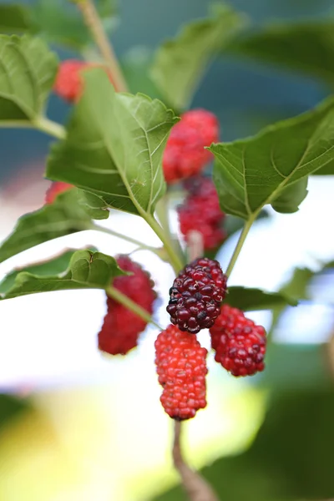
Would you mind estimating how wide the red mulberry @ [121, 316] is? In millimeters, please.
13 millimeters, roughly.

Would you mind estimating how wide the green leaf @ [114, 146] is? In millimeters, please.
33 millimeters, roughly.

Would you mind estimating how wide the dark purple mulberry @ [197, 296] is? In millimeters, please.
13 millimeters, roughly.

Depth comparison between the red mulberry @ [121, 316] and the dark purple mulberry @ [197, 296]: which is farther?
The red mulberry is further away.

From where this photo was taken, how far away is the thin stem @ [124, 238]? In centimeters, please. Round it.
Roughly 26 centimeters from the viewpoint.

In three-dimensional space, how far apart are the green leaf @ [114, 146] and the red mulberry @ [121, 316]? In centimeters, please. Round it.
Around 7 centimeters, point to point.

